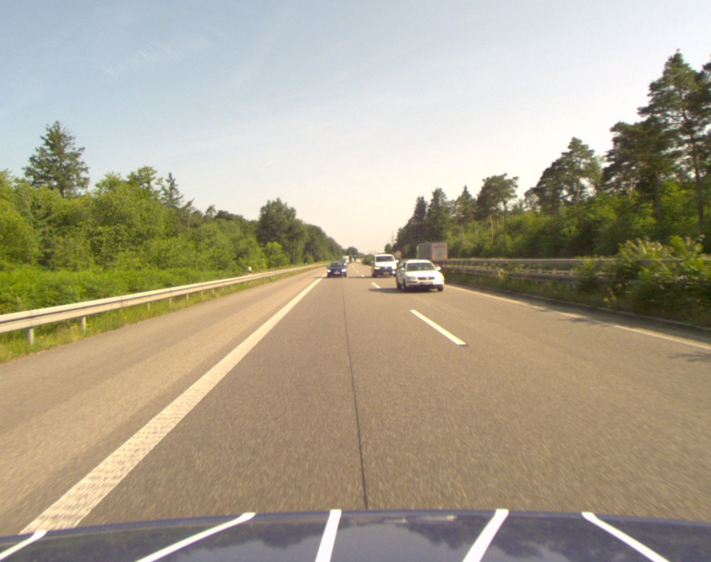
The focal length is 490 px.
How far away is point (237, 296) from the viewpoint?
23.7m

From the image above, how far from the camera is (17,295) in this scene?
10614 millimetres

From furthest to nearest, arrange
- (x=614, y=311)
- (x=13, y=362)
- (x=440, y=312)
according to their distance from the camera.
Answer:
1. (x=440, y=312)
2. (x=614, y=311)
3. (x=13, y=362)

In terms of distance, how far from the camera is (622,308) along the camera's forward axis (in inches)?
472

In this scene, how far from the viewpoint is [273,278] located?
41032 millimetres

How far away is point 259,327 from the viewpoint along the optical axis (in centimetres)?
1251

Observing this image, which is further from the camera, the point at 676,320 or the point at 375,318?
the point at 375,318

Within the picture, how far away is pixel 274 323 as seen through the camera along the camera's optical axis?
43.9 ft

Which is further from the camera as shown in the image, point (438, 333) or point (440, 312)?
point (440, 312)

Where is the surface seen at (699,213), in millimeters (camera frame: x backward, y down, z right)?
(-59053, -7966, 40089)

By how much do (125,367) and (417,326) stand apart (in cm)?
661

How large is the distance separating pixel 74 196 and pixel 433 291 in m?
68.7

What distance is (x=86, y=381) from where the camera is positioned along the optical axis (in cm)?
724

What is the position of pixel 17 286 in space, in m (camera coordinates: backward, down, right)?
(-10.73, 0.11, -7.62)

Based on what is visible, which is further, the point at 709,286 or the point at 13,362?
the point at 709,286

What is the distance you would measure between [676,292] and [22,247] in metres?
32.7

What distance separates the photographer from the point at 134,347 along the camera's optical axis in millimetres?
10034

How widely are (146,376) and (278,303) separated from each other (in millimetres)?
11816

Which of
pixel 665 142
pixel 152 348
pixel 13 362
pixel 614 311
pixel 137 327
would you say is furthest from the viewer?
pixel 665 142

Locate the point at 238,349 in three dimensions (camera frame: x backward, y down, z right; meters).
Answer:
(-9.36, 1.31, -2.27)

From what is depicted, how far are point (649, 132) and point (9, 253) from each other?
56.8 m

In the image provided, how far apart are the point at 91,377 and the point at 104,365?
0.96m

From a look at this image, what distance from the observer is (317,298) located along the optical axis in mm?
21589
